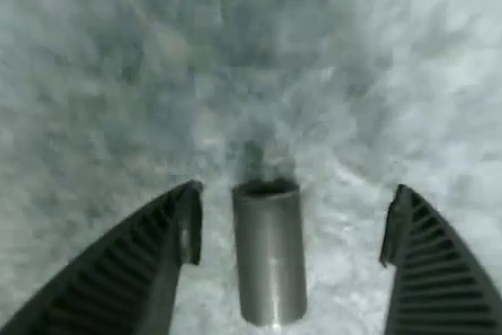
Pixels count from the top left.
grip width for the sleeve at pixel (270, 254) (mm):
17
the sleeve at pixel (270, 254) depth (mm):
126
